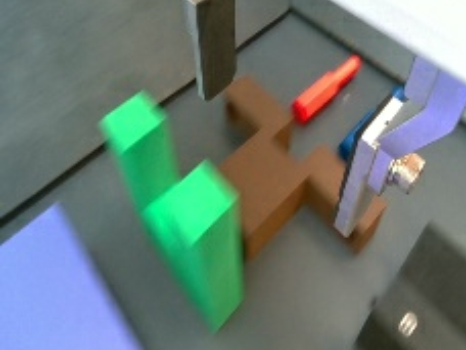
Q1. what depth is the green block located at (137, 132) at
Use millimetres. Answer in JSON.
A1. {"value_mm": 203}

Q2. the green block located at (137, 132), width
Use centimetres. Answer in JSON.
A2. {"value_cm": 3}

